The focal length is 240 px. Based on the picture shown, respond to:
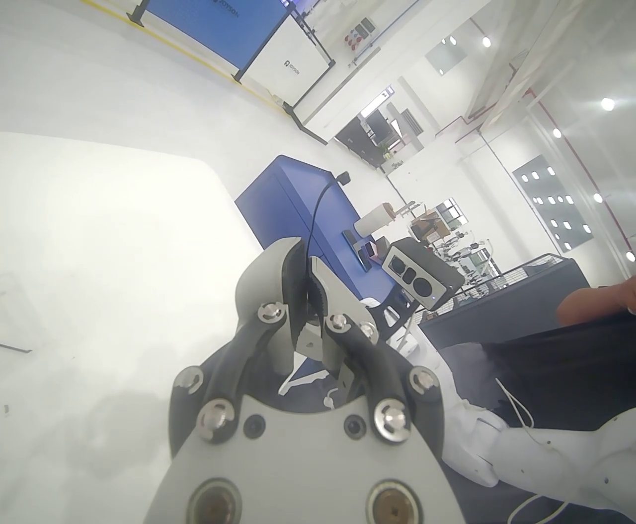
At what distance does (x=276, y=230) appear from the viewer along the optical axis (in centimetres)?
70.8

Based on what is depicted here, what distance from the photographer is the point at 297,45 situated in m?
3.146

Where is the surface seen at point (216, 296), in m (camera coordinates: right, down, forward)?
(-0.182, 0.068, 0.465)

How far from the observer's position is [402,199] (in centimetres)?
636.1

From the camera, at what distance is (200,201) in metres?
0.565

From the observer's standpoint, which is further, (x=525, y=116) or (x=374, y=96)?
(x=525, y=116)

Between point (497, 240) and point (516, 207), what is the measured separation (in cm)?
90.4

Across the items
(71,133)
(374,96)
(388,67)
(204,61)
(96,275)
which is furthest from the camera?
(374,96)

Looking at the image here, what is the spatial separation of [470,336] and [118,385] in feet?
6.369

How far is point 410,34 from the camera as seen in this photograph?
3321mm

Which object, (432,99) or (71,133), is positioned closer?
(71,133)

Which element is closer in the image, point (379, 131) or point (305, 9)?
point (305, 9)

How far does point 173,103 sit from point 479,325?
2852 millimetres

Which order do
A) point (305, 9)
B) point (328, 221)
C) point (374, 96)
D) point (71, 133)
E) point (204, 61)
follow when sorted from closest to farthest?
point (328, 221)
point (71, 133)
point (204, 61)
point (305, 9)
point (374, 96)

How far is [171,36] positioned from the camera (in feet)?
7.641

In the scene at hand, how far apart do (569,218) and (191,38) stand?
790.8 cm

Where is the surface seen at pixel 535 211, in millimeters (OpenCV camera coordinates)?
(5459, -1203, 5424)

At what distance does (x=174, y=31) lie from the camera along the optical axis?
7.598 feet

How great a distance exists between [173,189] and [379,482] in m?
0.602

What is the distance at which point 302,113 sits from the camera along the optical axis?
407.8 centimetres

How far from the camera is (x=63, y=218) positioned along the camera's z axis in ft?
1.074

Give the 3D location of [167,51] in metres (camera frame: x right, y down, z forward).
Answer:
(-1.391, -2.054, 2.167)

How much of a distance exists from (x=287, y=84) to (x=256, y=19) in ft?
3.669
